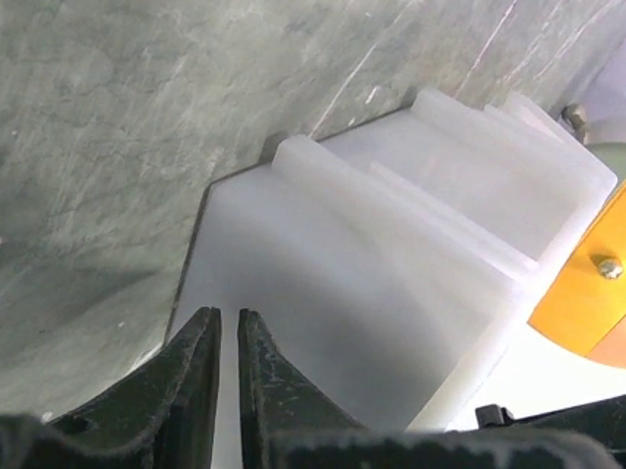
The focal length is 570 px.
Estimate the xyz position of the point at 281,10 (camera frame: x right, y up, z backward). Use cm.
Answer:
(-0.7, 5.0, -12.8)

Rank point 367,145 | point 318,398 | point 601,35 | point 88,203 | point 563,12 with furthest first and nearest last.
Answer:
point 601,35, point 563,12, point 367,145, point 88,203, point 318,398

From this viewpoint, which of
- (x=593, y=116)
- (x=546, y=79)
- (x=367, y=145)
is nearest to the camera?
(x=367, y=145)

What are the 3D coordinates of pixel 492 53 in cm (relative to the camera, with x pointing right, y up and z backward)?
(8.8, 8.9, -29.5)

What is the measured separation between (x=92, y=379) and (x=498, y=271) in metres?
0.111

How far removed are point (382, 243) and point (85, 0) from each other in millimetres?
84

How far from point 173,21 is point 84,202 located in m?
0.039

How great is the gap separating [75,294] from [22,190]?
37 mm

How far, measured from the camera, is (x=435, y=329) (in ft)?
0.421

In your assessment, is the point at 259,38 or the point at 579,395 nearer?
the point at 259,38

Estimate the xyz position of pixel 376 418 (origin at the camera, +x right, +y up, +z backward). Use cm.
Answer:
(1.6, -4.6, -14.3)

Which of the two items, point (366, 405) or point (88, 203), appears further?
point (366, 405)

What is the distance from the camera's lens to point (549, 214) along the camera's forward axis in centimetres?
18.4

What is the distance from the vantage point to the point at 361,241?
0.468 ft

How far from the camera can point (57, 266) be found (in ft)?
0.377

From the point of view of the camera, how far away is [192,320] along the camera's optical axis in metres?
0.128

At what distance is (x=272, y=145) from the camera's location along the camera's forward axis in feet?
0.535

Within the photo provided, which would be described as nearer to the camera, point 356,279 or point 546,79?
point 356,279

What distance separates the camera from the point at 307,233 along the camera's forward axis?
0.465 ft

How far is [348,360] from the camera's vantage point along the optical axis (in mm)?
141

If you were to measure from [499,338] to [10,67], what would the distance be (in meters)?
0.107

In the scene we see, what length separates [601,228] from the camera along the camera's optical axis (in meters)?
0.594

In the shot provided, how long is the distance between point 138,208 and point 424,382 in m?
0.075
